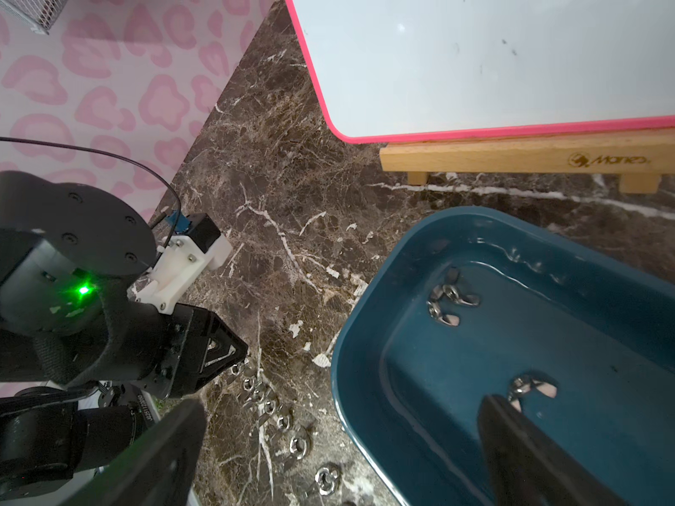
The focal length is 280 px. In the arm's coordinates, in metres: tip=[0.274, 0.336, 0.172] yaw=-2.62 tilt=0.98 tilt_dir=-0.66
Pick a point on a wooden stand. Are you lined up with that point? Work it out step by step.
Wooden stand: pixel (548, 153)
Spot straight below the gripper: (435, 400)
Gap right in the picture: about 0.100 m
Gap up in the picture: about 0.136 m
Picture right, in the arm's axes = (cos(yaw), sin(yaw)) = (cos(-2.62), sin(-2.62)) = (-0.867, -0.498)
Picture up, in the arm's axes = (-sin(yaw), cos(yaw)) = (0.498, -0.867)
Move = gap right * picture right + gap up * picture up = 0.100 * (-0.867, -0.498) + 0.136 * (0.498, -0.867) = (-0.019, -0.168) m
Target = tip + move = (0.274, 0.336) + (-0.019, -0.168) = (0.255, 0.168) m
Length of the move = sqrt((-0.019)^2 + (-0.168)^2) = 0.169 m
Lined up (within 0.02 m)? 0.169 >= 0.02, so no
